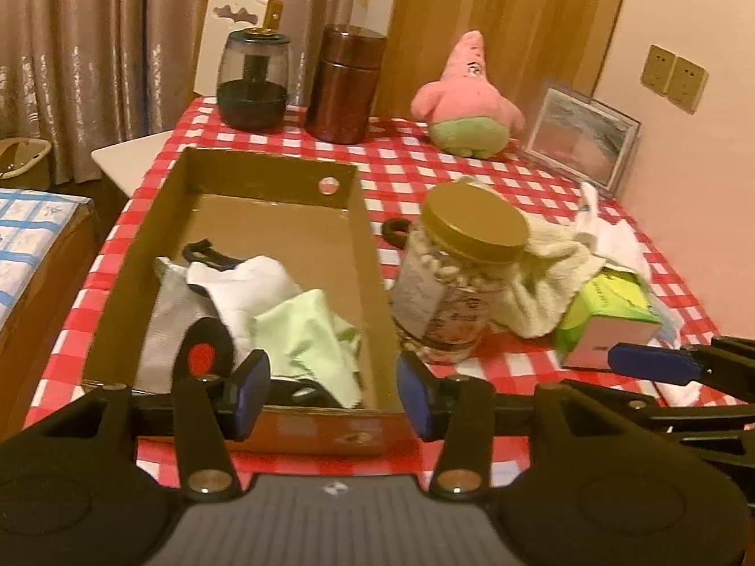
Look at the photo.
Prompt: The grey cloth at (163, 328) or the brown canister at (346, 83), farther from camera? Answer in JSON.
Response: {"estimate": "brown canister"}

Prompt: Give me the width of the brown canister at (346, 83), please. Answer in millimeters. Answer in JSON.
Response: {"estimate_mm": 104}

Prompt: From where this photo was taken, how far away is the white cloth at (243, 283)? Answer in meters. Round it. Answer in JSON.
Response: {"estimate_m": 0.33}

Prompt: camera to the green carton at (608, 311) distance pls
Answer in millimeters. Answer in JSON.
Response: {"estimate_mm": 328}

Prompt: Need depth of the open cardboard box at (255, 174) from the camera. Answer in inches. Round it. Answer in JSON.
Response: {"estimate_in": 20}

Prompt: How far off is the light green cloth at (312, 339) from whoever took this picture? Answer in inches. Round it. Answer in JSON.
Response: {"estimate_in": 12}

